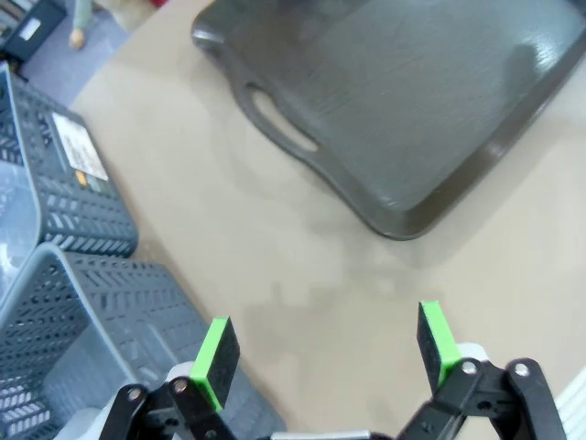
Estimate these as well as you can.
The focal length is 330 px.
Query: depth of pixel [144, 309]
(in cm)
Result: About 20.6 cm from the camera.
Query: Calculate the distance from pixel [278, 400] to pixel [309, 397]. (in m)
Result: They're about 0.027 m apart.
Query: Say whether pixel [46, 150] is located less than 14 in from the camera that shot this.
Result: yes
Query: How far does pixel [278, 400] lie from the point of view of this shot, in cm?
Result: Approximately 25.9 cm.
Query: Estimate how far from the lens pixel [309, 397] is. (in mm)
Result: It's about 254 mm away.
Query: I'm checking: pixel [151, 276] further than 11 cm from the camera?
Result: yes
